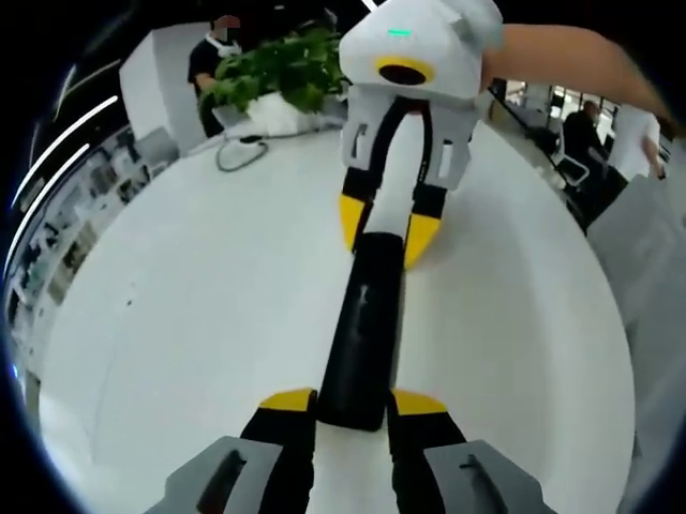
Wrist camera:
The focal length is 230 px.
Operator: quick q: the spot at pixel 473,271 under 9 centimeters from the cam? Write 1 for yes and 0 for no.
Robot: 0
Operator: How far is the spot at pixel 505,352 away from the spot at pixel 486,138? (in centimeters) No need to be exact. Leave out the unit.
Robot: 52
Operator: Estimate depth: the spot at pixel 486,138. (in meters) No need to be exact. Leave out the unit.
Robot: 0.41
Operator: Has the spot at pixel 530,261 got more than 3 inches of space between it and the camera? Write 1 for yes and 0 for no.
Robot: 1
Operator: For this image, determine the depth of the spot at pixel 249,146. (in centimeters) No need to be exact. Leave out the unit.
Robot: 48
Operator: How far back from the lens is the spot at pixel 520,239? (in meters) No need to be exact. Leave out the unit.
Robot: 0.20
